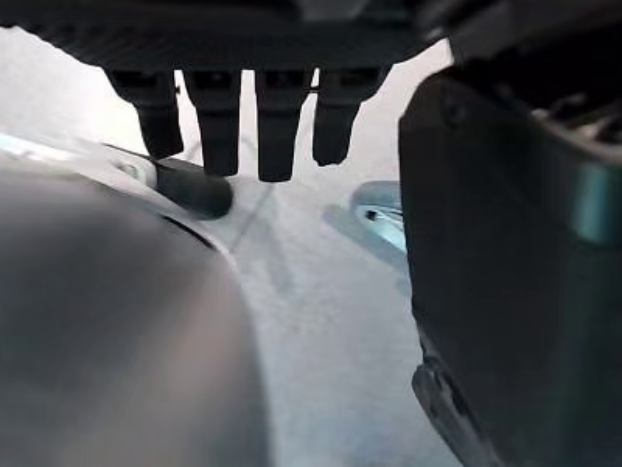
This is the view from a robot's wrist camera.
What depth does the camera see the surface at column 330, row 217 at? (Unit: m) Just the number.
0.609
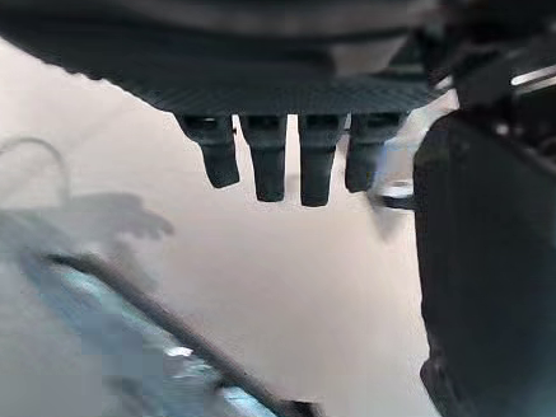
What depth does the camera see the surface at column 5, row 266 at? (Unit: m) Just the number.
0.500
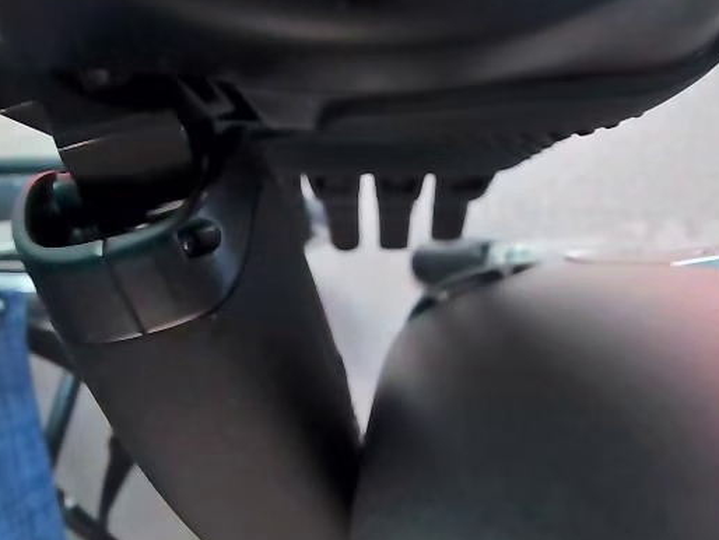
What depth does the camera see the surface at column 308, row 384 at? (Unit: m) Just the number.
0.063
